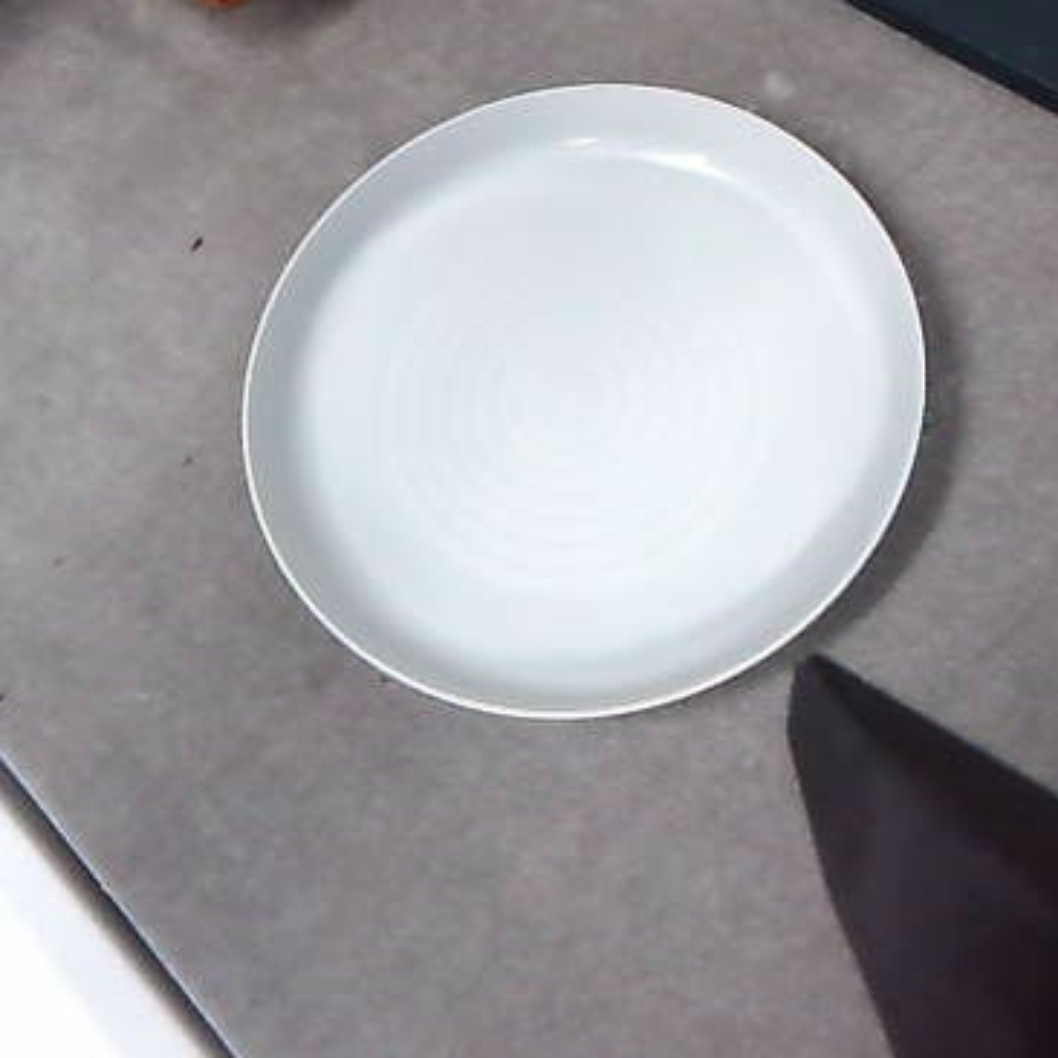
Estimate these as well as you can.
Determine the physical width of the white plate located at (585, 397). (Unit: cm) Just about 18.5cm.
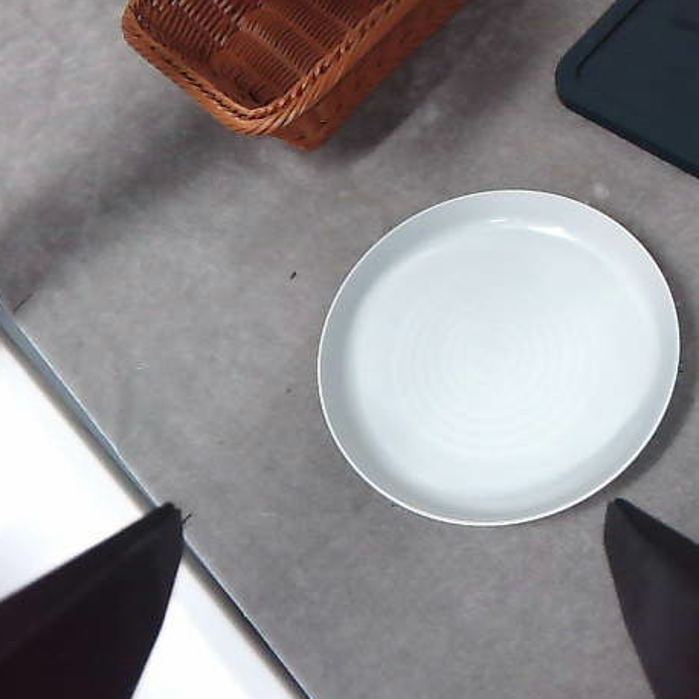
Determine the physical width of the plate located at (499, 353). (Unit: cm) Just about 18.5cm.
